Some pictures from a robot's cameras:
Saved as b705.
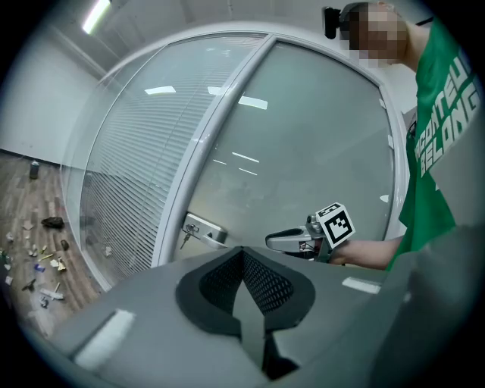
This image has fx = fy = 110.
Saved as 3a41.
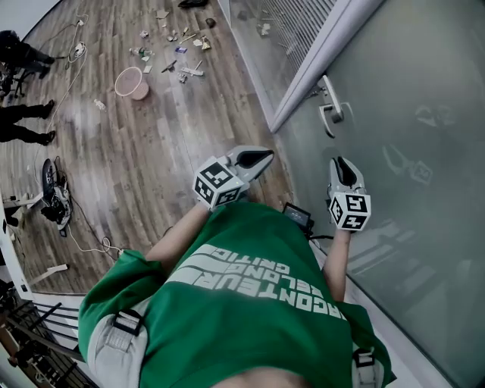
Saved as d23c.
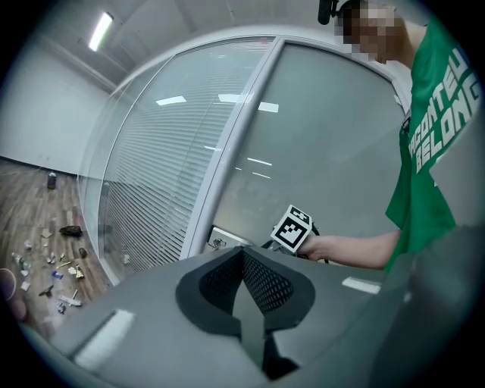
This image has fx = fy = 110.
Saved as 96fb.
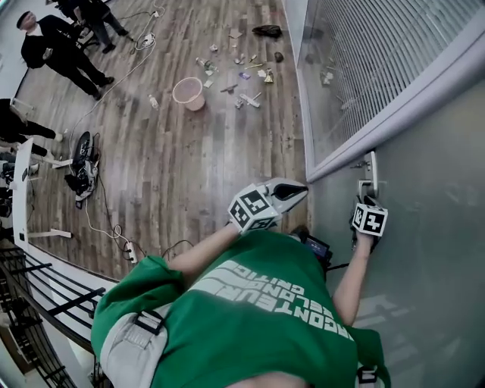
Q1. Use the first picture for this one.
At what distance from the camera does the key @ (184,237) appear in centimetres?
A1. approx. 37.3 centimetres

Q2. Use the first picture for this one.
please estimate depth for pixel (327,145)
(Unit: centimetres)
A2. approx. 35.4 centimetres

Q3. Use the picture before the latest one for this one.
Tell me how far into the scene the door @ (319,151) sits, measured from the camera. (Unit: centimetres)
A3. approx. 33.0 centimetres

